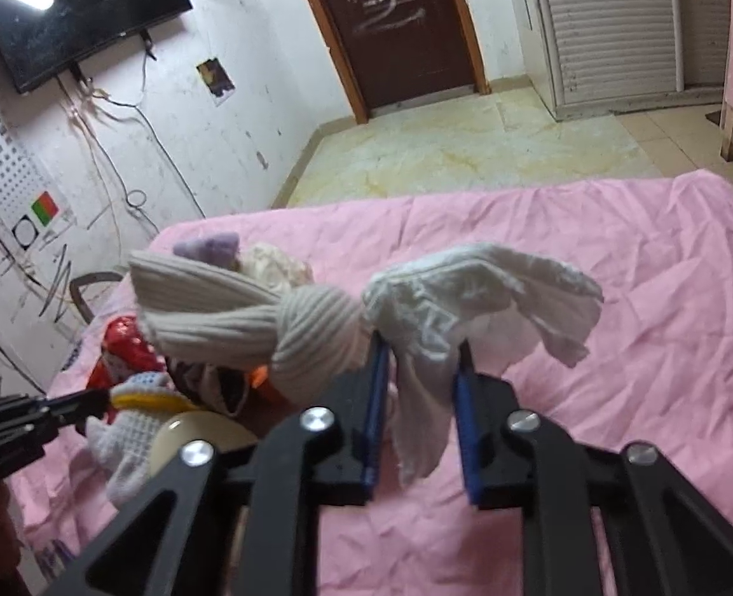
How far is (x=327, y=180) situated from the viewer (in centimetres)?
208.2

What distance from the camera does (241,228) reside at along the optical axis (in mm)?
356

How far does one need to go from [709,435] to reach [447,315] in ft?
0.41

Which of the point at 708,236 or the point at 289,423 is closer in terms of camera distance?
the point at 289,423

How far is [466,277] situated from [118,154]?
1356mm

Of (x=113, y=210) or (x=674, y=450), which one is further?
(x=113, y=210)

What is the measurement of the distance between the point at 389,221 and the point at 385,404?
0.20 metres

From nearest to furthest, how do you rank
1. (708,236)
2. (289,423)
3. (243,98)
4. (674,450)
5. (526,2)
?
1. (289,423)
2. (674,450)
3. (708,236)
4. (526,2)
5. (243,98)

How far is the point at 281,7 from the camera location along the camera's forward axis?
191.2 centimetres

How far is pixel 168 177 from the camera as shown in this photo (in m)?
1.28

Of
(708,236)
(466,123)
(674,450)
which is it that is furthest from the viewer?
(466,123)

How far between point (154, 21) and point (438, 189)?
4.638 ft

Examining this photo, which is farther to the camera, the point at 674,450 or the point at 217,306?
the point at 217,306

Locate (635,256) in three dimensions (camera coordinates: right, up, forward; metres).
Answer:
(0.140, 0.019, 0.169)

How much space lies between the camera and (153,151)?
120.5 centimetres

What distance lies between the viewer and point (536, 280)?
11.0cm

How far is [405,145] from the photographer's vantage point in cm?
203.0

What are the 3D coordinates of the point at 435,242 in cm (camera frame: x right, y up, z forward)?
(4.4, 3.6, 24.5)

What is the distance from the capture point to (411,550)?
131 millimetres

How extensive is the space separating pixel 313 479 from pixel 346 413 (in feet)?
0.07

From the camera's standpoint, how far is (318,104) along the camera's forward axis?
2425 millimetres

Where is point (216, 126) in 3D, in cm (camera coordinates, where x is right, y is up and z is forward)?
(-69.9, 74.3, 155.1)

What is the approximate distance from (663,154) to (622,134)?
0.837ft
